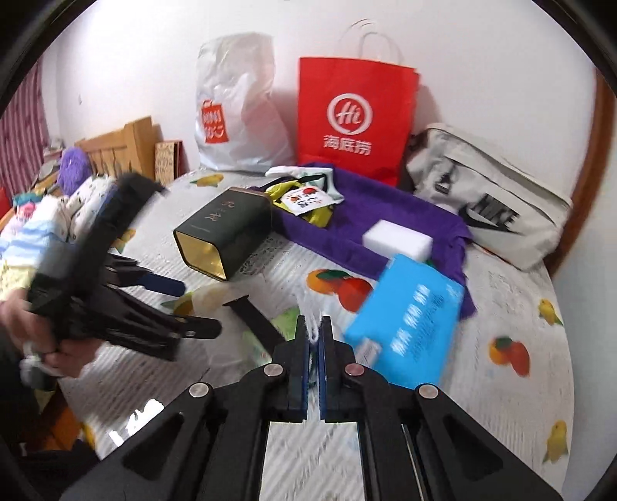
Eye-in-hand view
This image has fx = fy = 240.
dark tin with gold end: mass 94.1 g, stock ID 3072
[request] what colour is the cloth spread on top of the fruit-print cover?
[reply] purple
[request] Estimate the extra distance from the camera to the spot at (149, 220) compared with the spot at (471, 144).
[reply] About 6.3cm.
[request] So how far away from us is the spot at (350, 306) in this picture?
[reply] About 26.4cm.
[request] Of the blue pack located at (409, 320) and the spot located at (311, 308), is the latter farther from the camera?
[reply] Yes.
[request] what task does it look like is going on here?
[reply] picking up or sorting items on a table with handheld grippers
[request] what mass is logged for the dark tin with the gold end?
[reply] The dark tin's logged mass is 94.1 g.
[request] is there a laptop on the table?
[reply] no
